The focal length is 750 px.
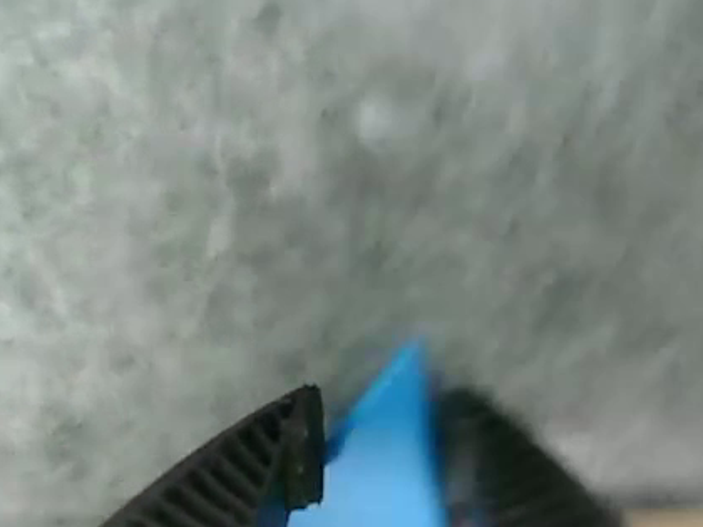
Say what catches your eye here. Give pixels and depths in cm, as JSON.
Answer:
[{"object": "blue triangle", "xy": [390, 470], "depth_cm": 12.0}]

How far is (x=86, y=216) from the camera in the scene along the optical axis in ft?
0.409

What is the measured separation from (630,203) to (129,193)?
0.077 meters

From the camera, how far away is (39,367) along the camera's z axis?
0.433ft

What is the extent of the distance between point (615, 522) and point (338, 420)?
4.9 cm

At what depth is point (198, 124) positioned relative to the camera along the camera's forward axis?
119mm

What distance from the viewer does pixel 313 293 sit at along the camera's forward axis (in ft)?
0.398

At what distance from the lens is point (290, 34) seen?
0.113 meters

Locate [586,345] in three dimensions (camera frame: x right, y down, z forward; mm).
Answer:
(37, 13, 116)

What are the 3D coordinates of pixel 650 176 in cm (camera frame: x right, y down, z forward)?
(4.3, -1.3, 10.9)

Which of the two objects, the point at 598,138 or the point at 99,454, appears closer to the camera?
the point at 598,138

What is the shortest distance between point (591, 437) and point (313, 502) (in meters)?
0.045

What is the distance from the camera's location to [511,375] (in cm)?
11.9

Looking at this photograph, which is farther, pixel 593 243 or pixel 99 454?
pixel 99 454

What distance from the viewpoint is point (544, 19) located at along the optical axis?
107 millimetres

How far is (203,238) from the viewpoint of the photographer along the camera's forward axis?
122mm

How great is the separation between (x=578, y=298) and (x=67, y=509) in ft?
0.319
